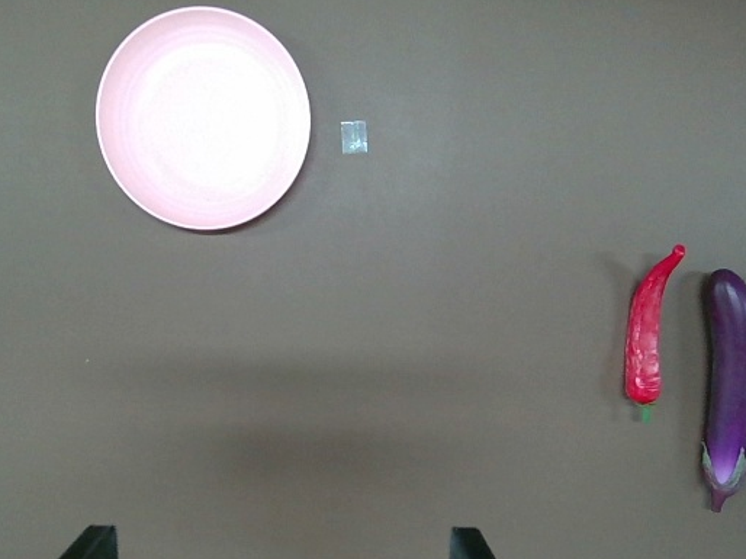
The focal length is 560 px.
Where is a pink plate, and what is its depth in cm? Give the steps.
Position in the image: (203, 116)
Edges: (124, 39), (281, 196)
Apparent size = √((281 − 124)² + (196 − 39)²) = 222 px
Physical size ≈ 19.9 cm
Distance = focal length × physical size / apparent size = 560 × 19.9 / 222 = 50.2 cm
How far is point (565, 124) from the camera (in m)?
0.53
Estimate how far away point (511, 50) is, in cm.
52.3
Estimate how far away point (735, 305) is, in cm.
52.8
